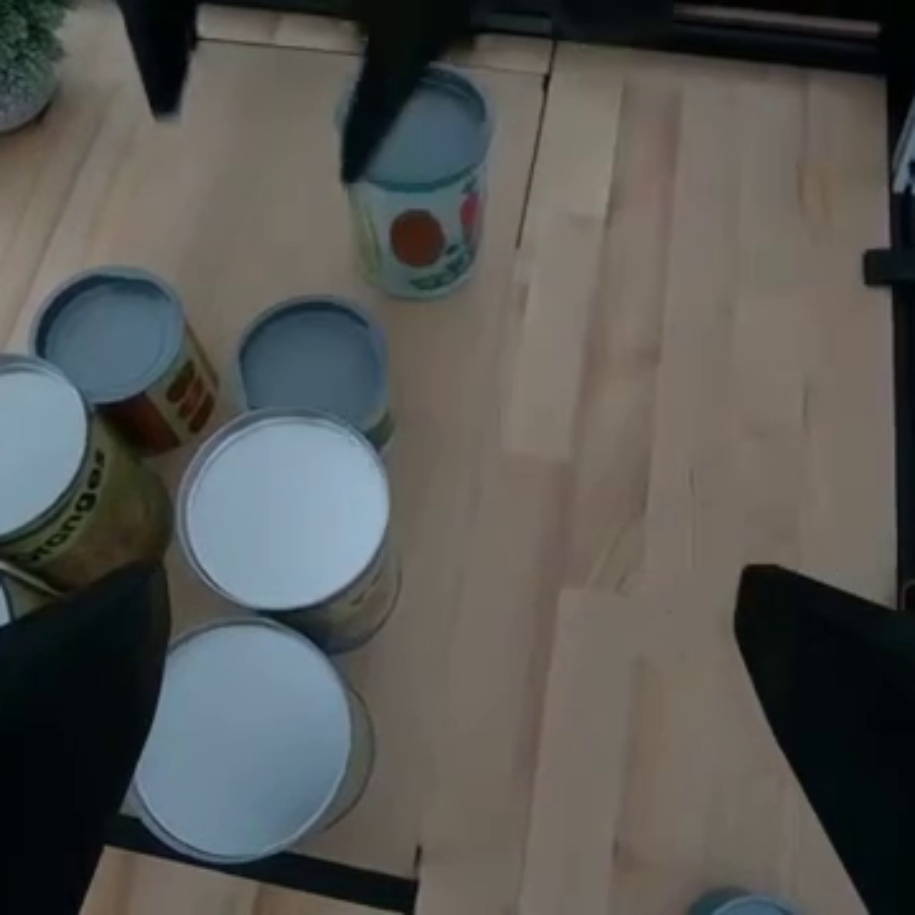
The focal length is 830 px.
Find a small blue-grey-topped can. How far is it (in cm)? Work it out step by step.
Pixel: (313, 354)
Endpoints: (243, 338), (387, 382)
Span in pixels = √((387 - 243)² + (382 - 338)²) = 151 px
Real span ≈ 6.0 cm
Depth = focal length × real span / span in pixels = 830 × 6.0 / 151 = 33.0 cm
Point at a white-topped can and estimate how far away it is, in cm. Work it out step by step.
Pixel: (283, 484)
Endpoints: (253, 609), (350, 424)
Span in pixels = √((350 - 253)² + (609 - 424)²) = 209 px
Real span ≈ 6.7 cm
Depth = focal length × real span / span in pixels = 830 × 6.7 / 209 = 26.6 cm
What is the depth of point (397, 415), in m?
0.376
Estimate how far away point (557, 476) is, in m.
0.519
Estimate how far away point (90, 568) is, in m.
0.310
